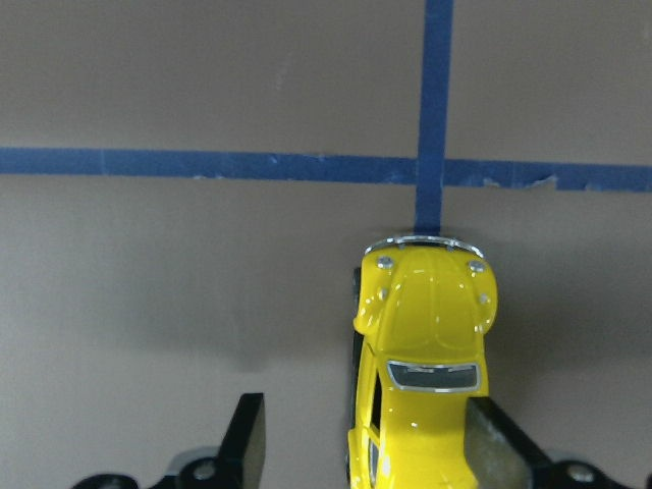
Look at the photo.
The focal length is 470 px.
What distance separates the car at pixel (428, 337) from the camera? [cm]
15 centimetres
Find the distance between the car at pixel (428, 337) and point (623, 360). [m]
0.09 metres
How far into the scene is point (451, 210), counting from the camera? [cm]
18 centimetres
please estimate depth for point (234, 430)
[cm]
13 centimetres
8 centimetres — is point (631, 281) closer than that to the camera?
no
